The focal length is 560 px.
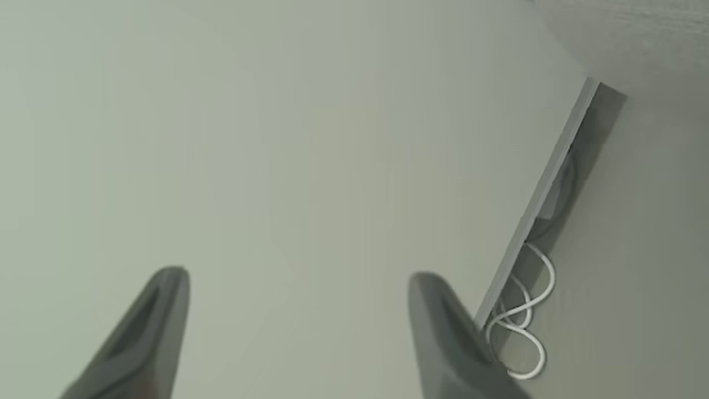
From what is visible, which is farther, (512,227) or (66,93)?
(512,227)

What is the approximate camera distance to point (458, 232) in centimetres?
80.7

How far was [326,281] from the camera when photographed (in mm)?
798

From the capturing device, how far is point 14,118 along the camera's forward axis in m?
0.658

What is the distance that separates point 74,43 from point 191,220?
10.06 inches

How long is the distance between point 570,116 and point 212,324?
57.5 centimetres

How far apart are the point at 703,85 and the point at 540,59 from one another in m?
0.488

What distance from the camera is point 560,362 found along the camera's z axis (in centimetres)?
77.7

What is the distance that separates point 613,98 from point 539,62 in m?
0.153

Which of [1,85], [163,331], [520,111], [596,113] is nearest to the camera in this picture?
[163,331]

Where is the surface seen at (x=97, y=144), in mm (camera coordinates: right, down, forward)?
(-324, -70, 685)

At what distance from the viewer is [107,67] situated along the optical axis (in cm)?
65.9

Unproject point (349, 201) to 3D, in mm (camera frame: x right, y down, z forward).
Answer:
(-8, 3, 764)

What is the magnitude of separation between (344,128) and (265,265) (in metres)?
0.219

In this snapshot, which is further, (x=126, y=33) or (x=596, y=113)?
(x=596, y=113)

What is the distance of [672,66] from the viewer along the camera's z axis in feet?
0.966

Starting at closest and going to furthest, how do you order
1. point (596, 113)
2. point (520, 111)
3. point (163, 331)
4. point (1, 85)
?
point (163, 331) < point (1, 85) < point (520, 111) < point (596, 113)

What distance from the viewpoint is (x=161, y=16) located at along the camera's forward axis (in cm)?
65.3

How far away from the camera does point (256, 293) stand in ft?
2.579

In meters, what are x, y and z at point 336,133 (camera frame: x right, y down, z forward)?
(-0.024, -0.085, 0.732)

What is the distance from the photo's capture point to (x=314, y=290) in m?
0.800

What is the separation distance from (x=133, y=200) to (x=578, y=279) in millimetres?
616

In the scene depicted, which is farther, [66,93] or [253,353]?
[253,353]
